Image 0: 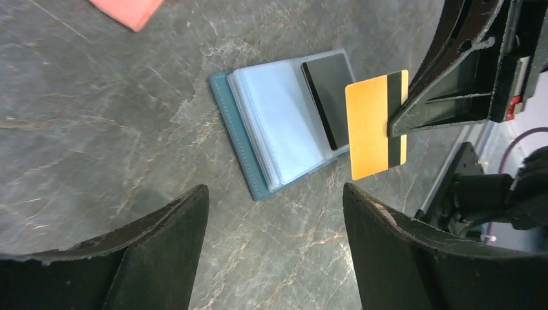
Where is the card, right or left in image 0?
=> right
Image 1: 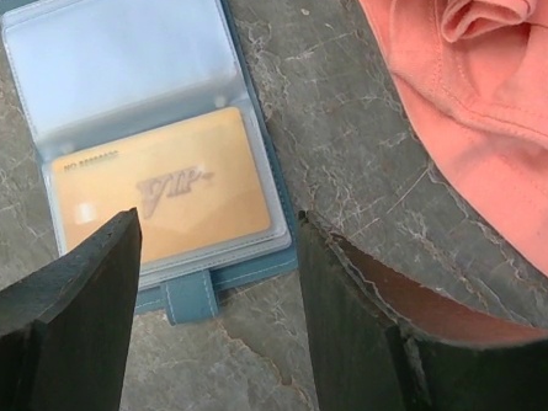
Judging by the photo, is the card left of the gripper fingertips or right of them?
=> left
